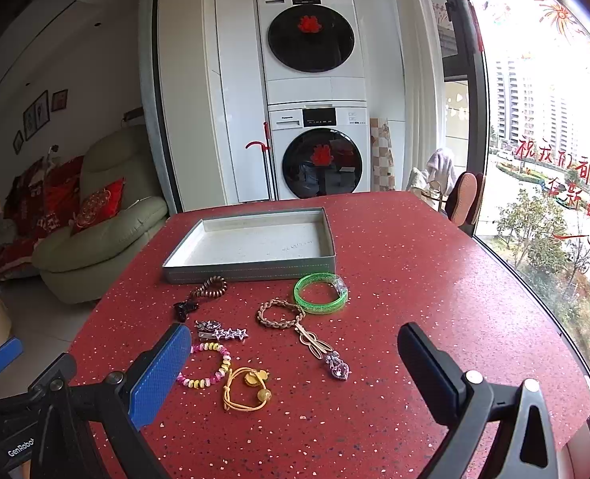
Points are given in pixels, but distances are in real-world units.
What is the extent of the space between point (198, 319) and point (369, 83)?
1692mm

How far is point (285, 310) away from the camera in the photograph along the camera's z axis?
12.50 inches

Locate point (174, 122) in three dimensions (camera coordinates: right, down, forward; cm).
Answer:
(-60.9, -61.0, 104.0)

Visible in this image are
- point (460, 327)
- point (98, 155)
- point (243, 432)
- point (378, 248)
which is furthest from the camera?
point (98, 155)

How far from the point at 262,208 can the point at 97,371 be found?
56.4 cm

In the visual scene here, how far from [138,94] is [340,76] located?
1712mm

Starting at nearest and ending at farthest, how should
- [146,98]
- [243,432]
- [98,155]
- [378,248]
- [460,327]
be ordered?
[243,432] < [460,327] < [378,248] < [146,98] < [98,155]

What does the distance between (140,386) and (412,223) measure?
56.9 cm

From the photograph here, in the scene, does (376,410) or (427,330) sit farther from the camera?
(427,330)

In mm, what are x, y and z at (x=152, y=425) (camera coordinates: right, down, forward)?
(-148, 189, 164)

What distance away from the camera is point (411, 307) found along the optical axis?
295 millimetres

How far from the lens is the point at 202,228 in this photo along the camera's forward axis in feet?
1.82

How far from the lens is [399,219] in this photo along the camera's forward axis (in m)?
0.55

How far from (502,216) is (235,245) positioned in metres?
1.70

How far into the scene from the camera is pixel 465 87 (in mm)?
969

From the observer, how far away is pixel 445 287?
318 millimetres

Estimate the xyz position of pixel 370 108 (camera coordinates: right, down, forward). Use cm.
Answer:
(50.2, -89.3, 142.5)

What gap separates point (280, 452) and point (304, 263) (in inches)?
10.20

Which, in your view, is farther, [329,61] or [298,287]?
[329,61]

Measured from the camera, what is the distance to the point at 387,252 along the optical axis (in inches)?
16.59

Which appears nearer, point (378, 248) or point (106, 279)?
point (378, 248)

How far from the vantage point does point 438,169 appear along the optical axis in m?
0.93

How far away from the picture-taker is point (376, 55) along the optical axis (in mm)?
1251
